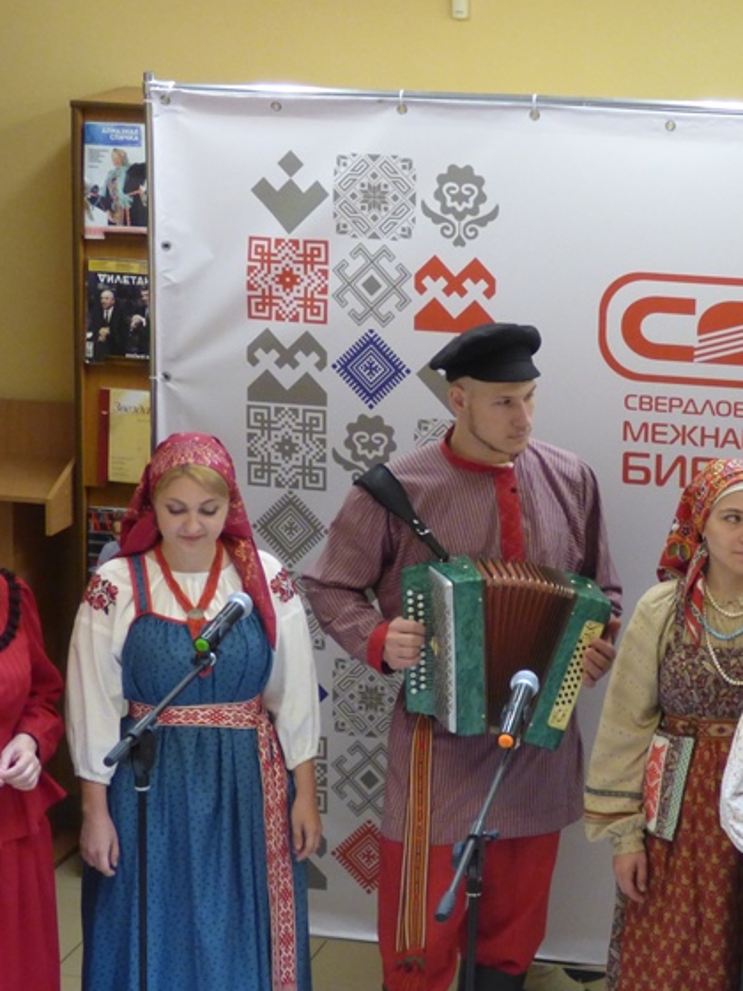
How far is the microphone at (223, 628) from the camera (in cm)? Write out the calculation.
Opposite edges: (248, 594), (196, 655)
Actual size across the line of sight ≈ 15.4 cm
Size in pixels = √((248 - 196)² + (655 - 594)²) = 80 px
Focal length ≈ 3140 px
Distance = focal length · actual size / size in pixels = 3140 · 15.4 / 80 = 604.5 cm
